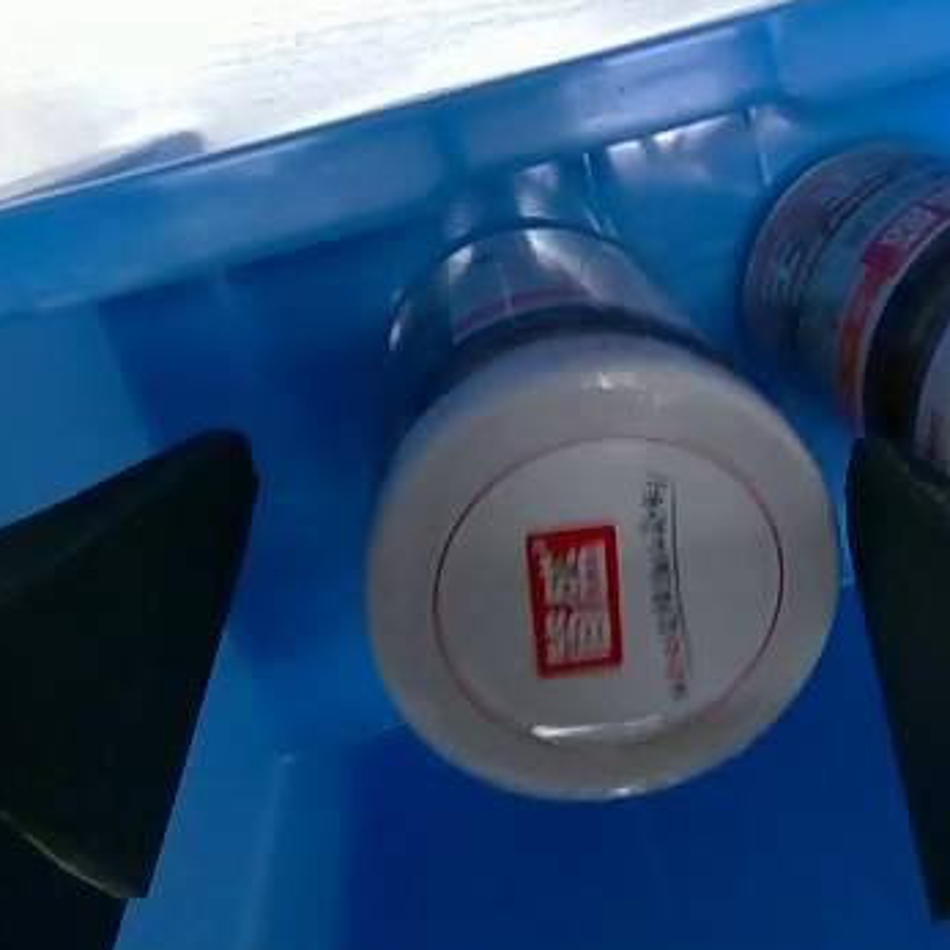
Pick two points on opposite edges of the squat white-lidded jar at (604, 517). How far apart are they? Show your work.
True size ~ 5.4 cm
Edge pixels: (382, 491), (836, 546)
Apparent size = sqrt((836 - 382)**2 + (546 - 491)**2) = 457 px
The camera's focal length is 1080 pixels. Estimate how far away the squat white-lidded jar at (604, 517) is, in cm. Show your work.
Distance from the camera = focal length * true size / apparent size = 1080 * 5.4 / 457 = 12.8 cm
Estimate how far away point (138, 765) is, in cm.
11.4
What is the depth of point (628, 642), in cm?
12.7
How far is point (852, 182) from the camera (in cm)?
20.0
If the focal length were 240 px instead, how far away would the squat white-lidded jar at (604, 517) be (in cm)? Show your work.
Distance from the camera = focal length * true size / apparent size = 240 * 5.4 / 457 = 2.8 cm
